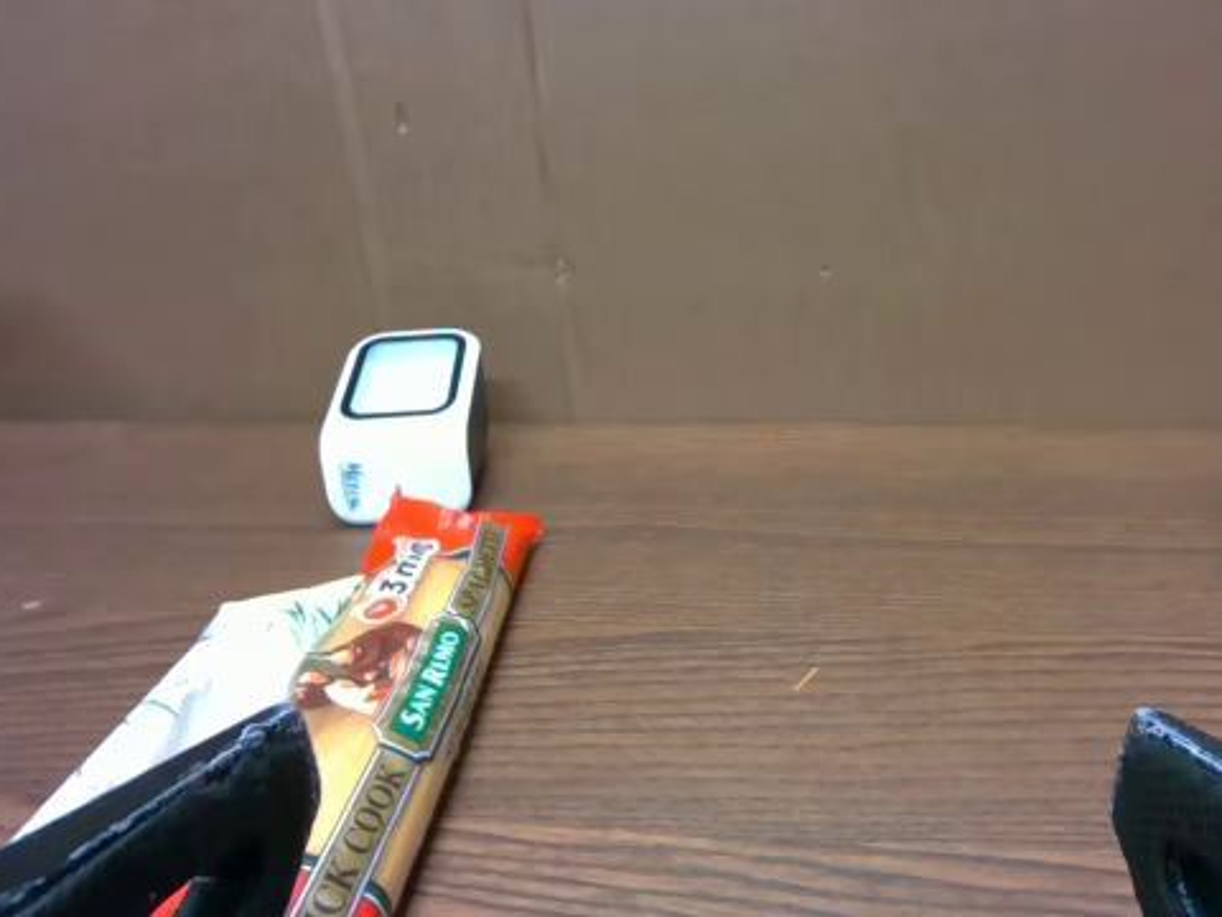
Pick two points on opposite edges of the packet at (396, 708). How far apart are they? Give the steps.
Physical span ≈ 7.2 cm
Edge pixels: (299, 672), (461, 733)
Span in the image = √((461 - 299)² + (733 - 672)²) = 173 px
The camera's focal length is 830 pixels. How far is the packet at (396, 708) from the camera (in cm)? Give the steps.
Depth = focal length · physical span / span in the image = 830 · 7.2 / 173 = 34.5 cm
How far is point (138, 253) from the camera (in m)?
0.64
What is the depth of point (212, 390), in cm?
69.1
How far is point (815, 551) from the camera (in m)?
0.48
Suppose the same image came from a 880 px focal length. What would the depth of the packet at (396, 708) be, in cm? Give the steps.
Depth = focal length · physical span / span in the image = 880 · 7.2 / 173 = 36.6 cm
